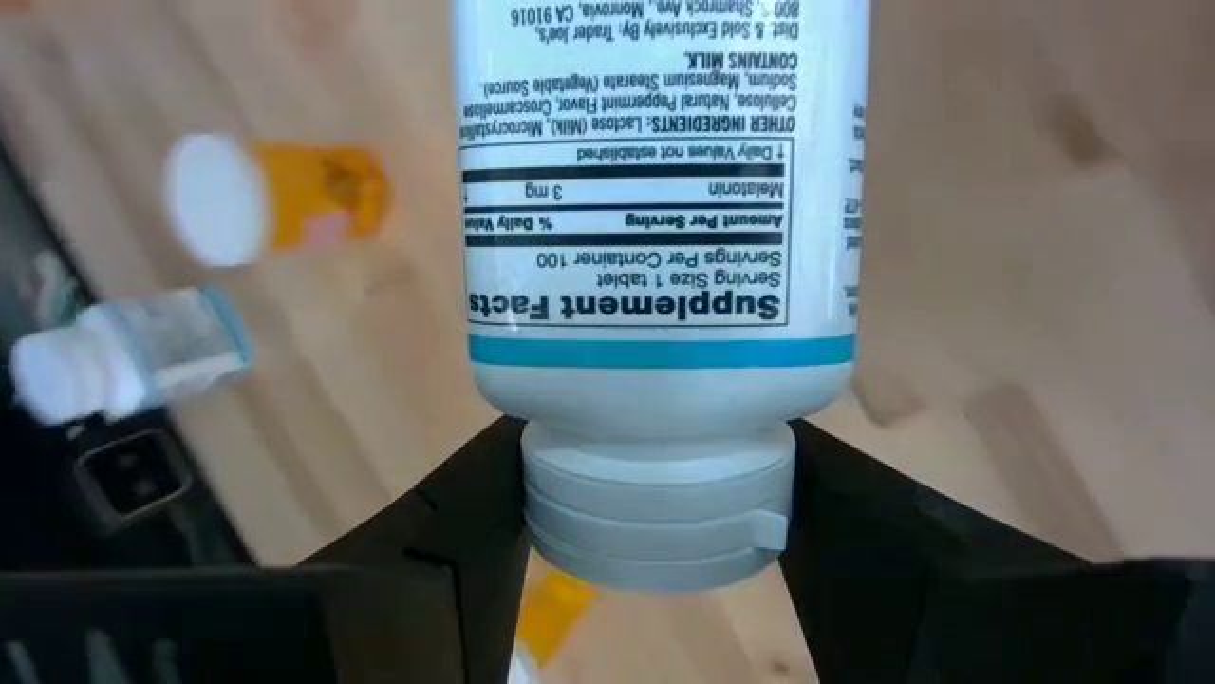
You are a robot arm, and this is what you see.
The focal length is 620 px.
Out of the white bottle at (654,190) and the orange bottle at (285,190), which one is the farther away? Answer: The orange bottle
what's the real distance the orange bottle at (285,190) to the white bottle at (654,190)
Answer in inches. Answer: 7 in
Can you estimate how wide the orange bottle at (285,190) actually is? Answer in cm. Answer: 4 cm
